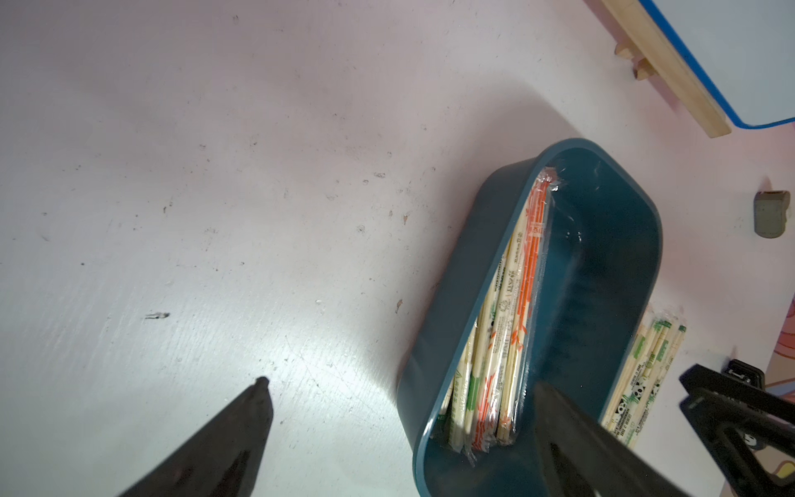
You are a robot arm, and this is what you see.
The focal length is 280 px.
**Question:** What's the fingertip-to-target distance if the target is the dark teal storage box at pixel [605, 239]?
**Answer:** approximately 0.26 m

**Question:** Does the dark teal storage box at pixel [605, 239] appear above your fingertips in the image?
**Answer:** yes

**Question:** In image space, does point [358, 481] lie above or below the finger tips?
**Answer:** below

